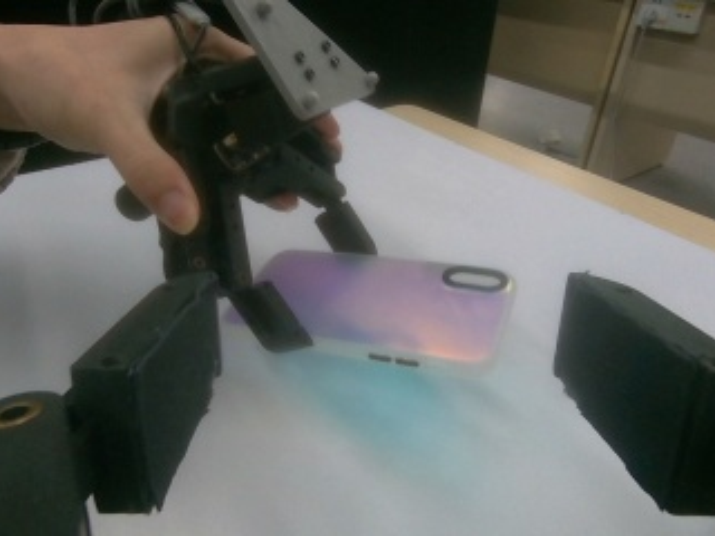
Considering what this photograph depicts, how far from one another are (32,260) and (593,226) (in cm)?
44.7

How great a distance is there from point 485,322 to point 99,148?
18.1 centimetres

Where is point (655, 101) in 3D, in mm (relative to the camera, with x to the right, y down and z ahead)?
(930, -520, 1529)

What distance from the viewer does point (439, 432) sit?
24.4cm

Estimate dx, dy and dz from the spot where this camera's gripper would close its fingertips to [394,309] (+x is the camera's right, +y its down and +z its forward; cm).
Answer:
(1.1, 1.1, 11.9)

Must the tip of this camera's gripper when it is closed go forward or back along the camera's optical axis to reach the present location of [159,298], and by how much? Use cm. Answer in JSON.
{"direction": "back", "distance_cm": 3.0}

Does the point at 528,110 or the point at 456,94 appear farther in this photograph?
the point at 528,110

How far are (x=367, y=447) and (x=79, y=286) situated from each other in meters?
0.237

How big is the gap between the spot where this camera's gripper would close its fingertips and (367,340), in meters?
0.106

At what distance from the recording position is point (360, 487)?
0.219m

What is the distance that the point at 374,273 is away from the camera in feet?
0.843

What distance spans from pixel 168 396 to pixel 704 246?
0.481 m

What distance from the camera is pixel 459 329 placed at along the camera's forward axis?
214 millimetres

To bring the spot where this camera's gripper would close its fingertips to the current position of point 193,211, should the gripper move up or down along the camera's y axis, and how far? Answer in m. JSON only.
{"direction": "up", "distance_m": 0.031}

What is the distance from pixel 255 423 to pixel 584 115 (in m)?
2.688

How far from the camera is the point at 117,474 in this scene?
65 mm

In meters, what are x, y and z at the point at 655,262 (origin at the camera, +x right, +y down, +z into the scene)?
(0.224, -0.004, 0.368)

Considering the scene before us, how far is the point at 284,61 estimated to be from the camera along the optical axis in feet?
0.588

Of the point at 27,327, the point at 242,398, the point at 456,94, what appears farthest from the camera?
the point at 456,94

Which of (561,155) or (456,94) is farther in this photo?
(561,155)

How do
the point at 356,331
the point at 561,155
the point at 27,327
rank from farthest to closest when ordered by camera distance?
1. the point at 561,155
2. the point at 27,327
3. the point at 356,331

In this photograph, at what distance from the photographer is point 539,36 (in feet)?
5.668

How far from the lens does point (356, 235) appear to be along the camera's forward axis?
0.282 m

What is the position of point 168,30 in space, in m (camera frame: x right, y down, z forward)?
(-0.085, -0.107, 0.215)

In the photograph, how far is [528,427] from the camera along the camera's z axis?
0.247 m

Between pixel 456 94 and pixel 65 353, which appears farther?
pixel 456 94

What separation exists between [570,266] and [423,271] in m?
0.166
